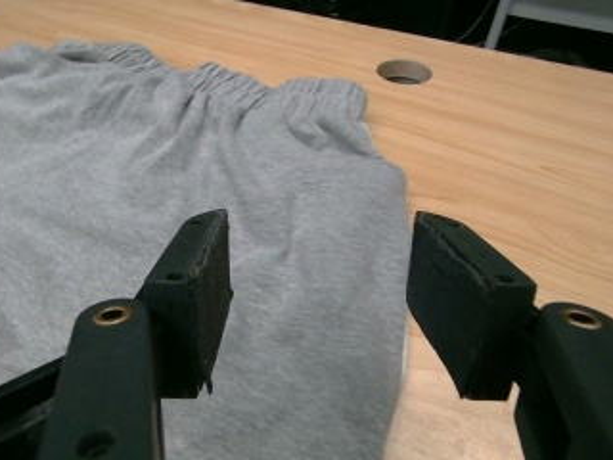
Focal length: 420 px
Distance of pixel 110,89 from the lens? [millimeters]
309mm
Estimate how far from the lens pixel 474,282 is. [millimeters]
76mm
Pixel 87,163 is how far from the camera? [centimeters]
28.1cm
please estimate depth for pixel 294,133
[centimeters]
28.2cm
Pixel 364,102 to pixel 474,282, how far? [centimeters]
24.8cm
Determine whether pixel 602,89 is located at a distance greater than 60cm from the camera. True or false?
false
